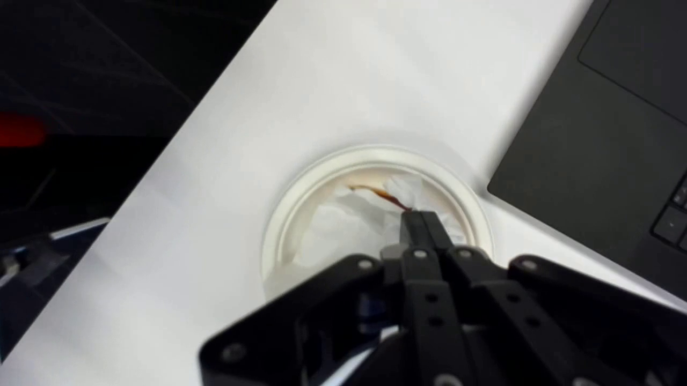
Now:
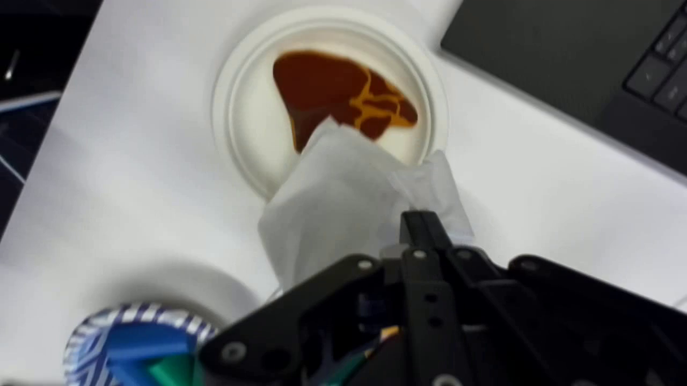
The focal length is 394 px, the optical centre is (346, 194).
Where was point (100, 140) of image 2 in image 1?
[139, 262]
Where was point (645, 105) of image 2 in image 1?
[672, 250]
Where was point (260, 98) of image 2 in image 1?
[311, 228]
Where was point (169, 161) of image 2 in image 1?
[208, 287]
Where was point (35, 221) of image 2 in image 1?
[42, 349]
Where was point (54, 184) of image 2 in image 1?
[76, 308]
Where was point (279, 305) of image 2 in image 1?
on the gripper
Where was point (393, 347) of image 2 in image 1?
on the gripper
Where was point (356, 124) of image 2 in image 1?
hidden
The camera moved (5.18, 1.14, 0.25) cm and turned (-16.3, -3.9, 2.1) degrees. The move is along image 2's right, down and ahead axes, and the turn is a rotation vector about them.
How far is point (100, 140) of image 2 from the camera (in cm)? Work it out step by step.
Match in image 1: (139, 262)
Lens distortion: small
Without the rotation = (139, 262) rotated by (16.3, 3.9, -2.1) degrees = (175, 155)
Disparity in x = 175 - 100 = 75 px
Pixels from centre = 175 - 346 = -171 px
Depth = (focal length · move right - pixels from centre · move ahead) / disparity = (394 · 5.18 - (-171) · 0.25) / 75 = (2040.92 - (-42.75)) / 75 = 2083.67 / 75 = 27.8 cm
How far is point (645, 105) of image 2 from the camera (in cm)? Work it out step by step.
Match in image 1: (672, 250)
Lens distortion: small
Without the rotation = (672, 250) rotated by (16.3, 3.9, -2.1) degrees = (721, 124)
Disparity in x = 721 - 645 = 76 px
Pixels from centre = 721 - 346 = 375 px
Depth = (focal length · move right - pixels from centre · move ahead) / disparity = (394 · 5.18 - 375 · 0.25) / 76 = (2040.92 - 93.75) / 76 = 1947.17 / 76 = 25.6 cm
